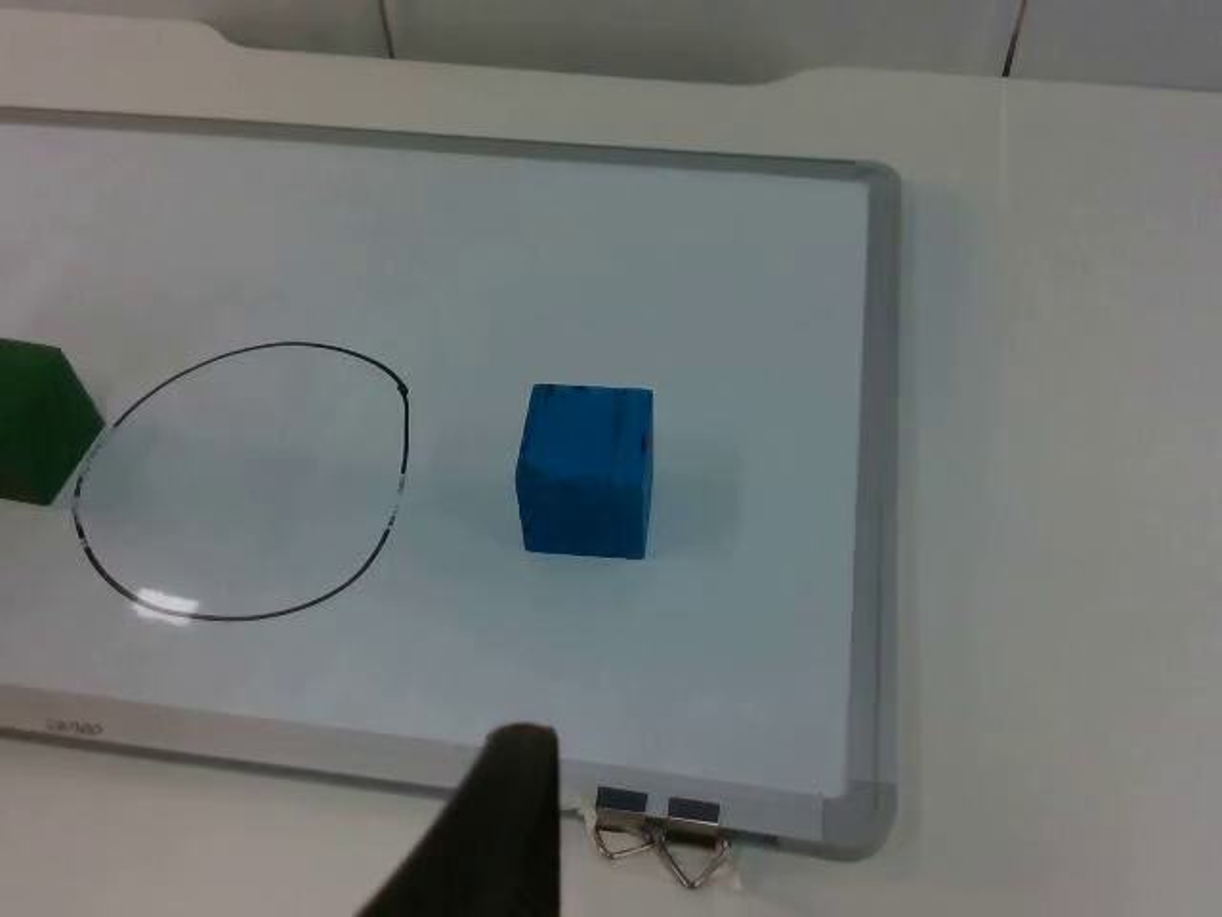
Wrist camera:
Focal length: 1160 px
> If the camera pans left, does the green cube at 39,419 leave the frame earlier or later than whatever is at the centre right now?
Later
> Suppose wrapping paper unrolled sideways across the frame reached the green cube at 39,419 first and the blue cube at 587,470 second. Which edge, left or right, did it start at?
Left
